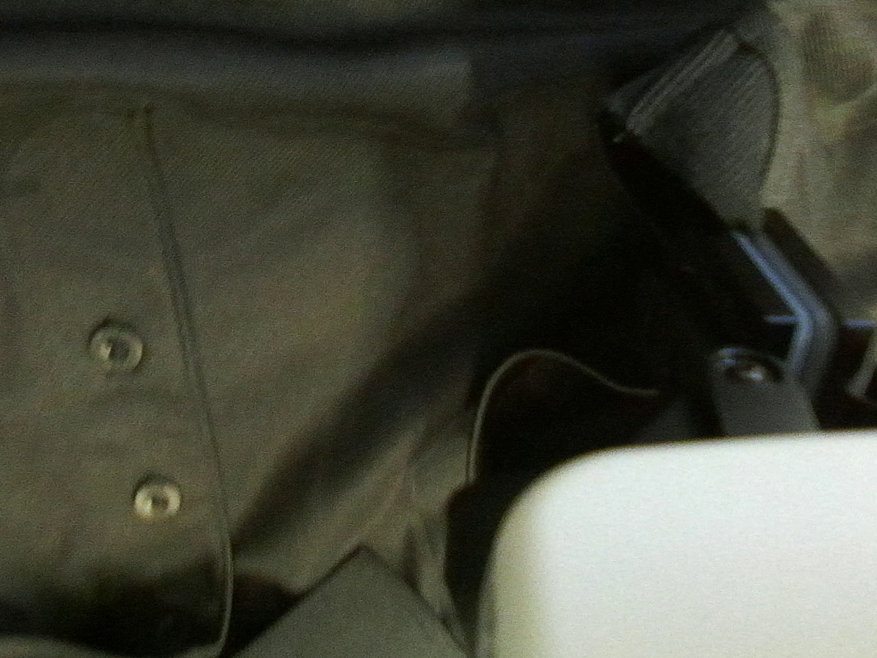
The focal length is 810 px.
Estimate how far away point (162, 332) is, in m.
0.188
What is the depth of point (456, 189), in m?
0.191
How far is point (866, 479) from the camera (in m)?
0.074
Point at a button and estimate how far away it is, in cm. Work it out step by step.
Position in the image: (116, 343)
Endpoints: (98, 328), (137, 366)
Apparent span = √((137 - 98)² + (366 - 328)²) = 54 px
Physical span ≈ 1.3 cm
Distance = focal length · physical span / apparent span = 810 · 1.3 / 54 = 19.5 cm
